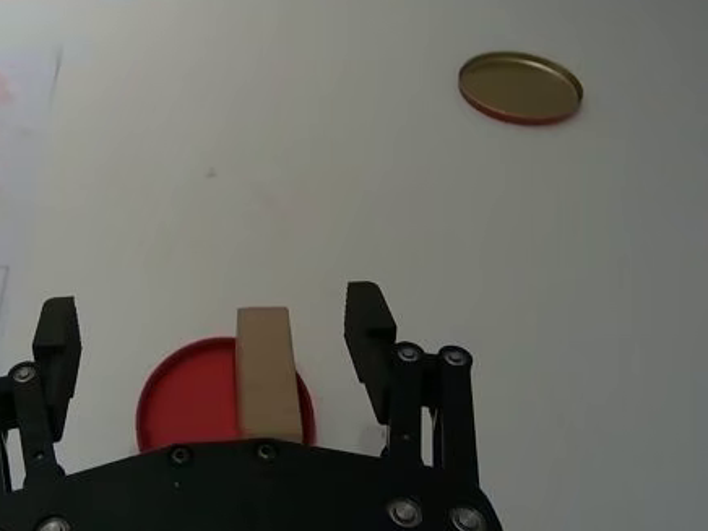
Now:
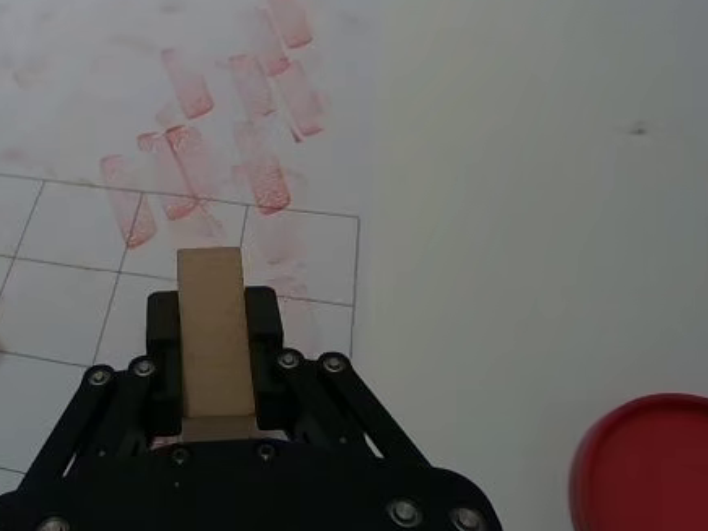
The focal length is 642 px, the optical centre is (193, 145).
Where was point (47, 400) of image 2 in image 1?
out of view
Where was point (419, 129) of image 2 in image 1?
[62, 199]
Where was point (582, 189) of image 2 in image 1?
[169, 219]
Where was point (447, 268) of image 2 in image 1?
[68, 289]
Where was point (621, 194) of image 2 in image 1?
[195, 218]
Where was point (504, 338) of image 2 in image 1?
[101, 328]
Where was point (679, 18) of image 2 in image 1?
[248, 99]
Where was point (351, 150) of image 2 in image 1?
[10, 221]
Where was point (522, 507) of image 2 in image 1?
[94, 435]
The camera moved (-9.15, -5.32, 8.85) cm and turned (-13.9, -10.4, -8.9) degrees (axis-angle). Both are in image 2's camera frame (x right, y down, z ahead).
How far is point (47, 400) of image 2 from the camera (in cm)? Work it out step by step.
In image 1: out of view, so can't triangulate
Estimated depth ≈ 19.8 cm
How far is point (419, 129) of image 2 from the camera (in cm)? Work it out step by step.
In image 1: (62, 199)
Lens distortion: small
Corrected for the turn = (62, 199) rotated by (13.9, 10.4, 8.9) degrees = (185, 31)
Parallax in x = 185 - 419 = -234 px
Pixels from centre = 185 - 193 = -8 px
Depth = (focal length × move right - pixels from centre × move ahead) / parallax = (642 × (-9.15) - (-8) × 8.85) / (-234) = (-5874.3 - (-70.8)) / (-234) = -5803.5 / (-234) = 24.8 cm
